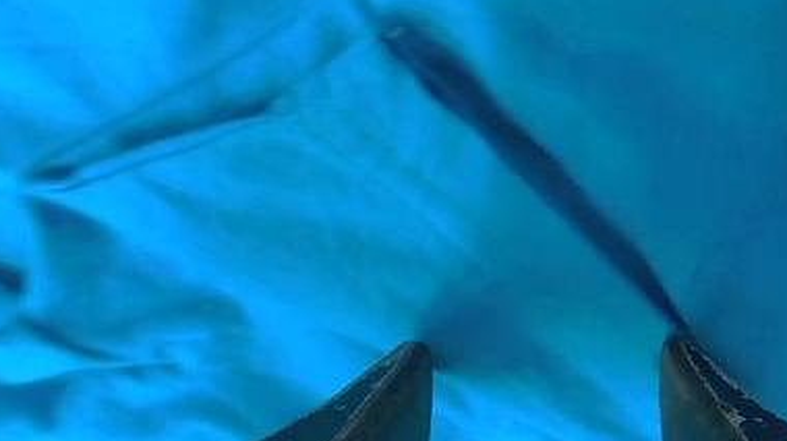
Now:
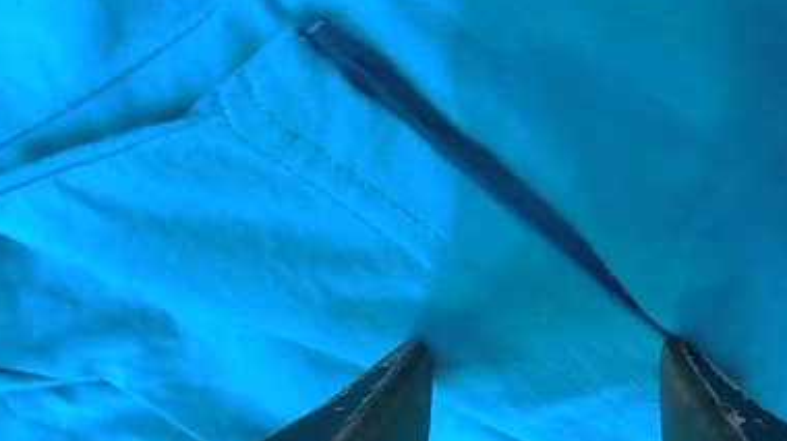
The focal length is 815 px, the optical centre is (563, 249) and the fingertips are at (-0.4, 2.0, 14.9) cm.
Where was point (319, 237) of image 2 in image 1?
[381, 237]
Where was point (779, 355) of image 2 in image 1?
out of view
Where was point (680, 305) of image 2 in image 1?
[729, 319]
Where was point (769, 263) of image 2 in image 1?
out of view
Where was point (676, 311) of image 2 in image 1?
[724, 325]
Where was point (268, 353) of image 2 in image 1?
[328, 345]
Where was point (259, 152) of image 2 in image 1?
[332, 150]
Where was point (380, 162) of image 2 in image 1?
[445, 166]
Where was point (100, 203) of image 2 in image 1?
[176, 197]
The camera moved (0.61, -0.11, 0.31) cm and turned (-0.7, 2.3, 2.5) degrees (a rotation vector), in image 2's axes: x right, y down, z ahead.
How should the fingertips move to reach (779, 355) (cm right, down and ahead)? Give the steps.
Match in image 1: out of view, so can't triangulate
Depth by eye ≈ 14.8 cm
Right of the camera = (x − centre x) × depth ÷ focal length = (779 − 563) × 14.8 ÷ 815 = 3.9 cm
Down from the camera = (y − centre y) × depth ÷ focal length = (355 − 249) × 14.8 ÷ 815 = 1.9 cm
Offset = (right, down, depth) − fingertips = (3.9, 1.9, 14.8) − (-0.4, 2.0, 14.9) = (4.3, -0.1, -0.1) cm
Between the fingers? maybe
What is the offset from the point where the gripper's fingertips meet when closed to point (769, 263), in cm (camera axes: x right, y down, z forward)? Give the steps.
Match in image 1: out of view, so can't triangulate
Depth by eye ≈ 13.7 cm
Right of the camera = (x − centre x) × depth ÷ focal length = (769 − 563) × 13.7 ÷ 815 = 3.5 cm
Down from the camera = (y − centre y) × depth ÷ focal length = (263 − 249) × 13.7 ÷ 815 = 0.2 cm
Offset = (right, down, depth) − fingertips = (3.5, 0.2, 13.7) − (-0.4, 2.0, 14.9) = (3.9, -1.8, -1.2) cm
Between the fingers? no
